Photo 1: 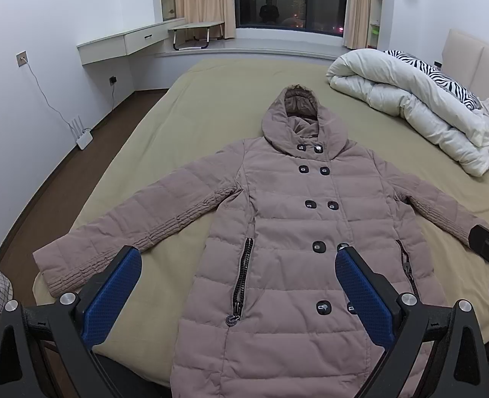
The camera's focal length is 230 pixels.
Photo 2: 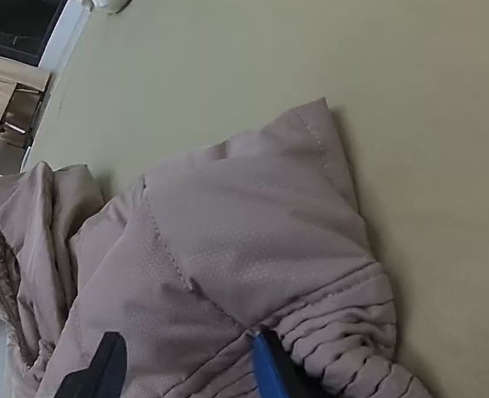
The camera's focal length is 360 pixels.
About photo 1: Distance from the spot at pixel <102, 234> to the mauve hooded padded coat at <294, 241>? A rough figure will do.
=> 0.42 metres.
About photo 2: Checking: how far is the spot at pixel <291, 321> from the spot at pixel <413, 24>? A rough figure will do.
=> 0.14 metres.
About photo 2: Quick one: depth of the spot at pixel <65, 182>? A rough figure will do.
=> 0.34 metres.
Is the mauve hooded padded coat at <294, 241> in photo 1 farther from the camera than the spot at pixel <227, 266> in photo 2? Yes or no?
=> Yes.
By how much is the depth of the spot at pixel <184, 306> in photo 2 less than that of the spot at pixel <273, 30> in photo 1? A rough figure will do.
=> 2.52 metres.
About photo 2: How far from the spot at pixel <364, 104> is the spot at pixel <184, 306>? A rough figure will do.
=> 0.12 metres.
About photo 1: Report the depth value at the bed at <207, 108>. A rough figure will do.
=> 0.90 metres.
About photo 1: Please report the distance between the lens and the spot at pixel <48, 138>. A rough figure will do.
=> 1.27 metres.
